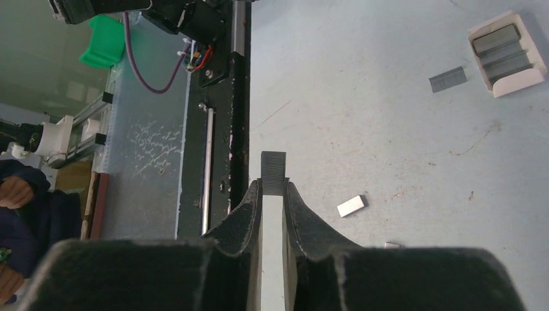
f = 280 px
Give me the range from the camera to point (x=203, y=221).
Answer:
41.0 cm.
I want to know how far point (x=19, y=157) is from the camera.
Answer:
87.8 cm.
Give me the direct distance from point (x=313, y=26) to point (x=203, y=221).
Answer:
30.9 cm.
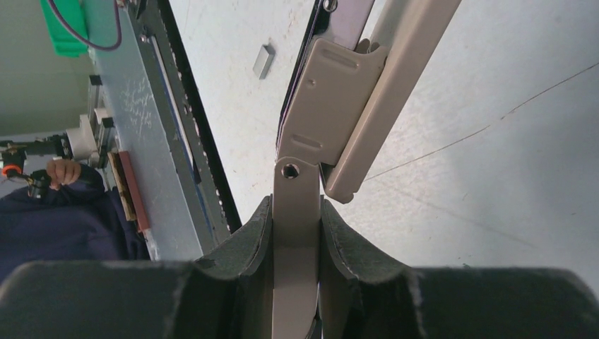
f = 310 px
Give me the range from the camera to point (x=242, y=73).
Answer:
29.2 cm.
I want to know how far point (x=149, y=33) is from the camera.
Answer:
45.6 cm.
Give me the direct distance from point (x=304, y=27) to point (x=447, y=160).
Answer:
13.6 cm.
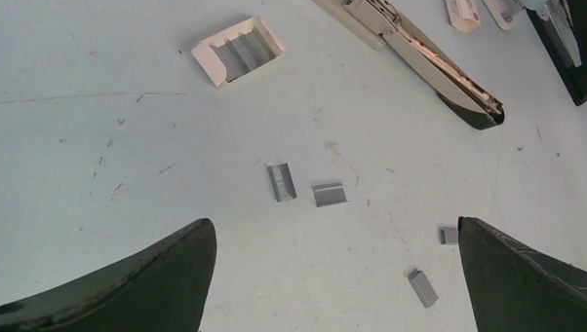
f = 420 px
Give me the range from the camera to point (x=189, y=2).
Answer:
31.0 cm.
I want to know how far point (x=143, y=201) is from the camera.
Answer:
25.7 cm.
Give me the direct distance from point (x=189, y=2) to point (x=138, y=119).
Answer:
9.8 cm.
